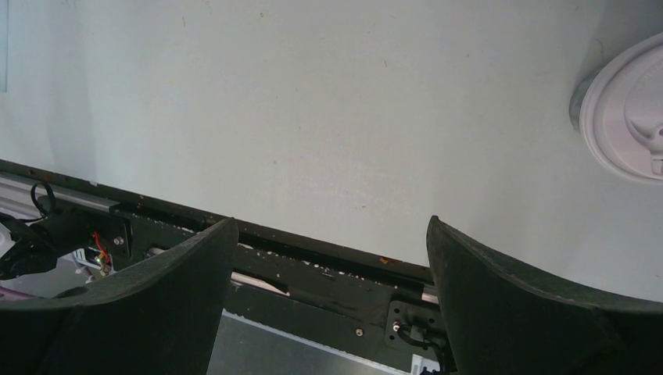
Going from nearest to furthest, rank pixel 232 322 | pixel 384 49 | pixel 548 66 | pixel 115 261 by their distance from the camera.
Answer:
pixel 548 66 < pixel 384 49 < pixel 232 322 < pixel 115 261

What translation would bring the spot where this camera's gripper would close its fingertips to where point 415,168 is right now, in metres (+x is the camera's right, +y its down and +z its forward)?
(0.086, -0.037, 0.201)

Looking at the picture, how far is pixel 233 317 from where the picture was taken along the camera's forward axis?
501mm

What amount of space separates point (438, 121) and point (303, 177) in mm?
163

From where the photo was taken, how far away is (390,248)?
1.269 ft

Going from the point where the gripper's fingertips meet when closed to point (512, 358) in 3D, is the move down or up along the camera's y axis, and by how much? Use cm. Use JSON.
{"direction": "down", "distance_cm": 2.4}

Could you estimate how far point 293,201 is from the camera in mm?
412

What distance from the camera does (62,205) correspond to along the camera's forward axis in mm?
553

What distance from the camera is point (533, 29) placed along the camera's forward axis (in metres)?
0.283

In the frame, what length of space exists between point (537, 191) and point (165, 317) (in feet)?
1.090

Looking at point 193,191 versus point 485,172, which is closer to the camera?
point 485,172

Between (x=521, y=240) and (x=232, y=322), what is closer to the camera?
(x=521, y=240)

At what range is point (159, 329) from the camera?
8.3 cm

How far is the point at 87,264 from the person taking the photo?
0.588 m

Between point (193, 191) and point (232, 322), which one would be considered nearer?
point (193, 191)

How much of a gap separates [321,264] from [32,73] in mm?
520

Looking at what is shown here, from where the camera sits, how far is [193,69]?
1.332 feet

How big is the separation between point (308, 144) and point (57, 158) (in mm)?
446

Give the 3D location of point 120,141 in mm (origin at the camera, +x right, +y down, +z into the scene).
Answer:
(-309, -66, 482)

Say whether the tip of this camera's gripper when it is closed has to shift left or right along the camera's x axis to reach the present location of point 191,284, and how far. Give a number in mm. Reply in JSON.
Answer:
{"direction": "left", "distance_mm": 41}

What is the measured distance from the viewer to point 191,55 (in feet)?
1.319

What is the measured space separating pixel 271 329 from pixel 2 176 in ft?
1.871

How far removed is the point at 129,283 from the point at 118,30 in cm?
47.4

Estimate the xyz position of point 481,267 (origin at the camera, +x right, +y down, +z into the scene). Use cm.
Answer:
(4.1, 2.3, 9.5)

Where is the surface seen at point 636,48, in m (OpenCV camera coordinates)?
(0.176, -0.081, 0.195)

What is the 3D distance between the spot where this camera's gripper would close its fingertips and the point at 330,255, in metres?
0.282

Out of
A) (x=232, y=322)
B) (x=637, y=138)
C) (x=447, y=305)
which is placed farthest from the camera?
(x=232, y=322)
